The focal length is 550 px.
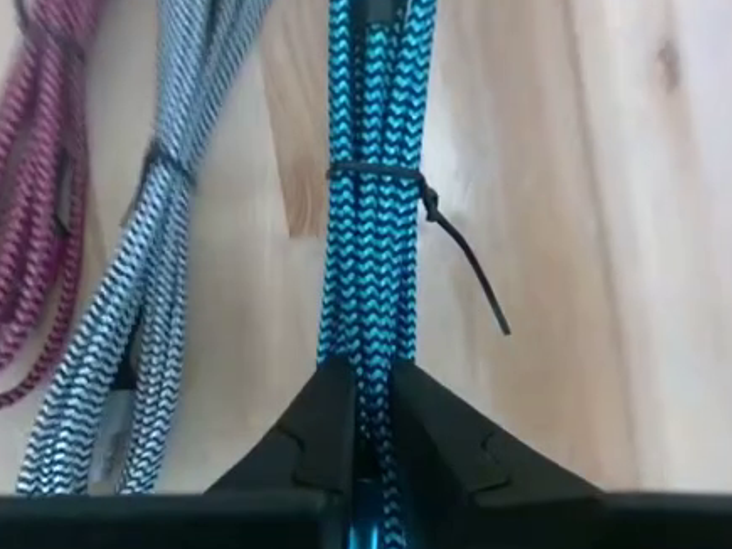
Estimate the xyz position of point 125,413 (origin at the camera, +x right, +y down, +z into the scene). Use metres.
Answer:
(-0.055, 0.031, 0.119)

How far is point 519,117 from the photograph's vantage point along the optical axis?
0.141 meters

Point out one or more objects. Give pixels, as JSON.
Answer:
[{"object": "teal cable", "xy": [367, 201]}]

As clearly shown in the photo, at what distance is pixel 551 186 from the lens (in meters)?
0.142

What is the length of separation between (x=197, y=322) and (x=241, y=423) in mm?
27

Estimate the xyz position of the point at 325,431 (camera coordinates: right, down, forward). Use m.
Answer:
(-0.006, 0.021, 0.072)

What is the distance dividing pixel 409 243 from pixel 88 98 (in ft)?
0.276

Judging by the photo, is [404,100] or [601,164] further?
[601,164]

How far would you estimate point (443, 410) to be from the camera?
0.267ft

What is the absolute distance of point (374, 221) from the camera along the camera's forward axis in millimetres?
106

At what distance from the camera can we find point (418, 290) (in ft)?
0.450

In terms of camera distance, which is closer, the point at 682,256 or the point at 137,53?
the point at 137,53

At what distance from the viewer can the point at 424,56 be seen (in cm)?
11.1

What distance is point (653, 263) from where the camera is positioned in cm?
14.6

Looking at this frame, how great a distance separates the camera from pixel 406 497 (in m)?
0.083

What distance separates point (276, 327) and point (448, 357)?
0.043 m

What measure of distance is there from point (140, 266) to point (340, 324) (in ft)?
0.150
